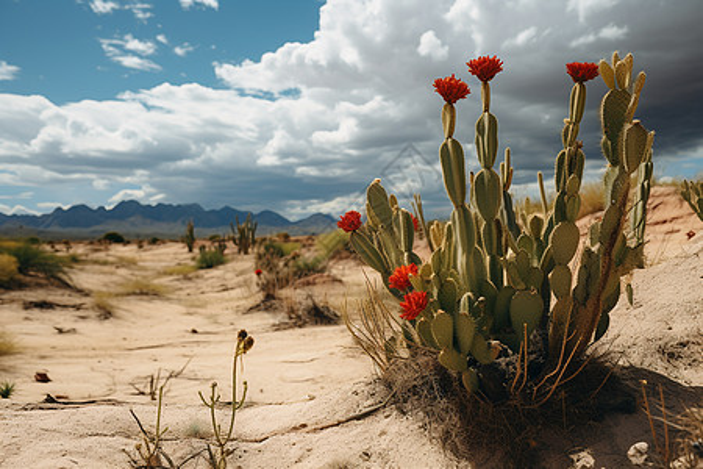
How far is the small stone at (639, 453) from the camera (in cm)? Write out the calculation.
Endpoints: (638, 441), (638, 465)
Physical size ≈ 9.3 cm
Apparent size = 465 - 441 = 24 px
Focal length ≈ 510 px
Distance from the camera = focal length · physical size / apparent size = 510 · 9.3 / 24 = 197.6 cm
